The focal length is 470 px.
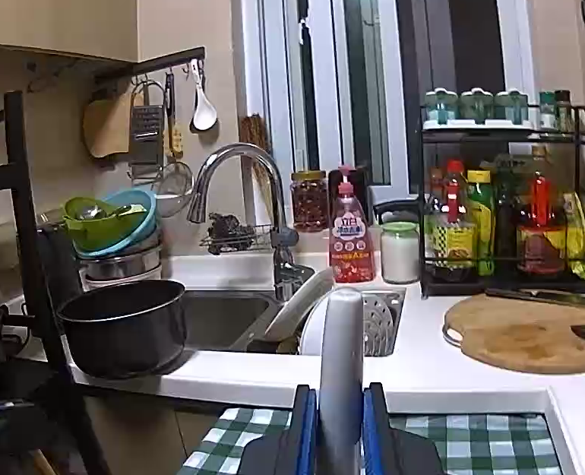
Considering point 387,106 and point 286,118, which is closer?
point 387,106

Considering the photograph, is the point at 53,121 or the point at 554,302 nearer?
the point at 554,302

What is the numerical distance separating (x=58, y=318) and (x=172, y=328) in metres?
0.21

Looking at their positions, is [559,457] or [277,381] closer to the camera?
[559,457]

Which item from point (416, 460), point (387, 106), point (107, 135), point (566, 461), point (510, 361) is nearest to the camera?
point (416, 460)

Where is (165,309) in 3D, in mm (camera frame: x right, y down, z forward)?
(-201, 110, 711)

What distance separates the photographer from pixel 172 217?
1.30 meters

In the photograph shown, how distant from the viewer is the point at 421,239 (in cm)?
100.7

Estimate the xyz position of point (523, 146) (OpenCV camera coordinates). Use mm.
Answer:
(543, -229, 1003)

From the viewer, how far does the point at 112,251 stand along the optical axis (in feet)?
3.67

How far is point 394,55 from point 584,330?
84.7cm

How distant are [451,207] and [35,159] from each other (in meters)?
1.09

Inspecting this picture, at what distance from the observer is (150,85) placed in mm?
1269

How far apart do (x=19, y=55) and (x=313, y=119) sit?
33.53 inches

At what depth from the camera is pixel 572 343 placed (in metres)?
0.62

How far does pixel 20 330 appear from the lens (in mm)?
943

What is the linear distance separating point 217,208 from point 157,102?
362 millimetres

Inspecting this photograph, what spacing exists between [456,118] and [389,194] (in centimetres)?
33.7

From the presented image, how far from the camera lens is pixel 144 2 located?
122.5 cm

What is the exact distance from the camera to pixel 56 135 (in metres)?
1.23

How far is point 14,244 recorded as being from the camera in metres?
1.03

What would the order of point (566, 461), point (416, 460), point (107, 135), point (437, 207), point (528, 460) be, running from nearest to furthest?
point (416, 460)
point (566, 461)
point (528, 460)
point (437, 207)
point (107, 135)

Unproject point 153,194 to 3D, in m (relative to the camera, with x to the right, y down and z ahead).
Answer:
(-0.379, -0.120, 1.229)
